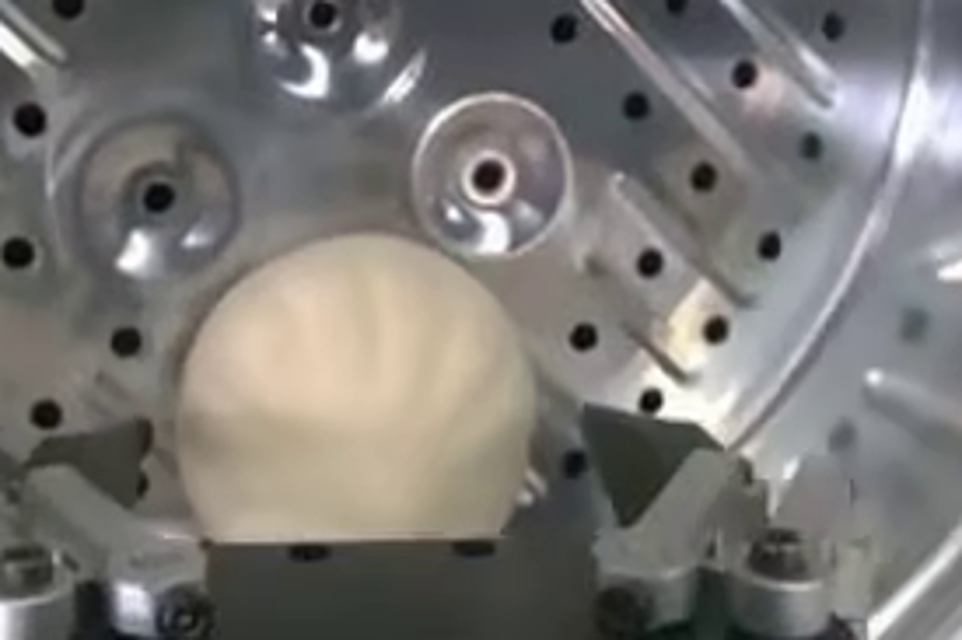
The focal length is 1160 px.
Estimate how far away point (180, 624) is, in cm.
15.2
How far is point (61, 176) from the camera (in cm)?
23.7
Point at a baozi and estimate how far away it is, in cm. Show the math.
Location: (351, 386)
Endpoints: (179, 393), (535, 385)
Span in pixels = √((535 − 179)² + (393 − 385)²) = 356 px
Physical span ≈ 7.8 cm
Distance from the camera = focal length × physical span ÷ span in pixels = 1160 × 7.8 ÷ 356 = 25.4 cm
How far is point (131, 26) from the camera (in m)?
0.234
